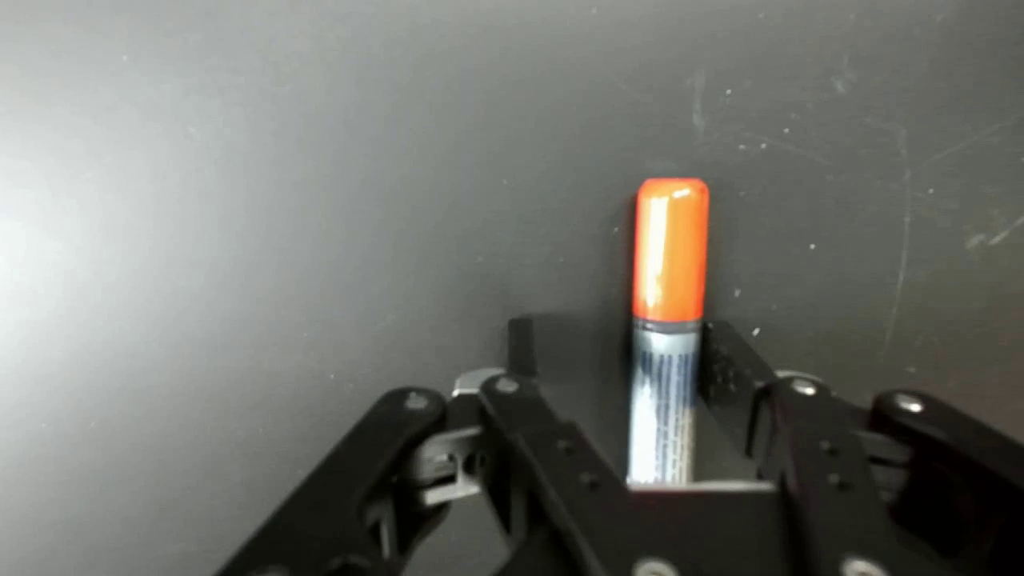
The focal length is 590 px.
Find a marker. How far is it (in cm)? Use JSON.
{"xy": [670, 262], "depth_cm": 14.9}
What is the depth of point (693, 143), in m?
0.159
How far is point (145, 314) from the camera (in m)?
0.169
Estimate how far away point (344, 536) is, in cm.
8.4
